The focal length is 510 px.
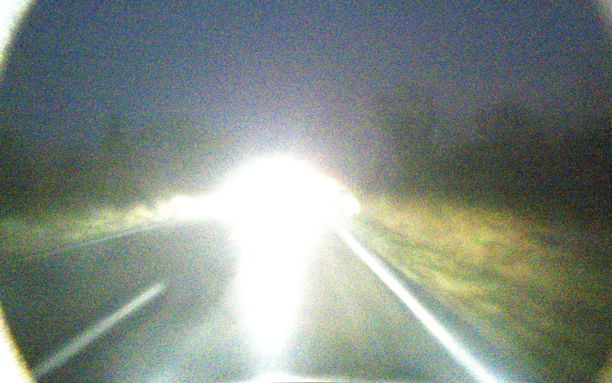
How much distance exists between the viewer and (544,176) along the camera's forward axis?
1165 cm

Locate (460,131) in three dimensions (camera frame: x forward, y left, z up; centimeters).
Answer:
(1927, -558, 202)

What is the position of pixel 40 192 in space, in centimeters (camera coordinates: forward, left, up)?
(1868, 982, -15)

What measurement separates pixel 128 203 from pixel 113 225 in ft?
31.3

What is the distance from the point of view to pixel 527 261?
10587 mm

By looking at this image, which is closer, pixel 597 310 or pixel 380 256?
pixel 597 310

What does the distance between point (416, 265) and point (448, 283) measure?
208cm

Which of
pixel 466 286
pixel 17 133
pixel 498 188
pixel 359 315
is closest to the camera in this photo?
pixel 359 315

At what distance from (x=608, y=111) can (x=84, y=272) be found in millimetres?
9768

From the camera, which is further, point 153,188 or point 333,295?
point 153,188

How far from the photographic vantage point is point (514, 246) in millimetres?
12277

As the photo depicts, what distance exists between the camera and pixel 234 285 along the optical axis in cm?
808

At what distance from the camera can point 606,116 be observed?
921 centimetres

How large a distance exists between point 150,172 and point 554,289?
2808cm

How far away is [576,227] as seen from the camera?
1019cm

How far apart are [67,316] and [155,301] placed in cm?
113

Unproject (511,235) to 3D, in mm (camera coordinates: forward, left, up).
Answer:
(13020, -5069, -1120)

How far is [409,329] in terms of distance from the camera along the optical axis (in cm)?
574

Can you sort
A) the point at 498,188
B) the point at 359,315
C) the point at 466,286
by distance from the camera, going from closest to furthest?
the point at 359,315 → the point at 466,286 → the point at 498,188

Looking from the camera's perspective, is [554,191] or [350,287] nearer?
[350,287]

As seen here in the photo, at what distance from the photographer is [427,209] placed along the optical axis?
20.6 meters

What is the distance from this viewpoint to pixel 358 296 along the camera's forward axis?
7.42m

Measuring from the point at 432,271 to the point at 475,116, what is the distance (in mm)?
10929
